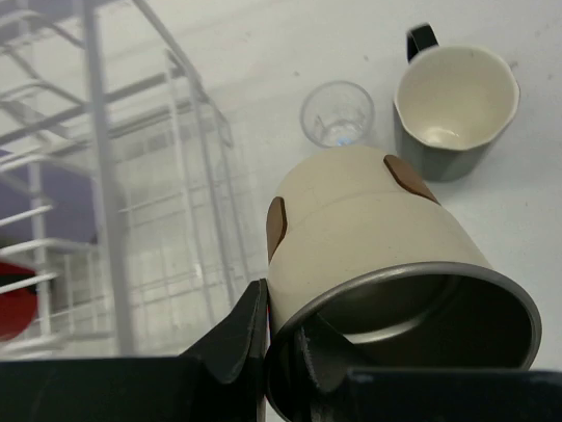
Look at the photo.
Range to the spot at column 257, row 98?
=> ~17.9 inches
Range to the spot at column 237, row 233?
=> ~16.4 inches
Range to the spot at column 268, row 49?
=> ~18.4 inches
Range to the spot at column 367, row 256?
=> ~4.0 inches
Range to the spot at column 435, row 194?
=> ~15.2 inches
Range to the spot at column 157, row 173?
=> ~18.2 inches
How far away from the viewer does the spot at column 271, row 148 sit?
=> ~17.1 inches
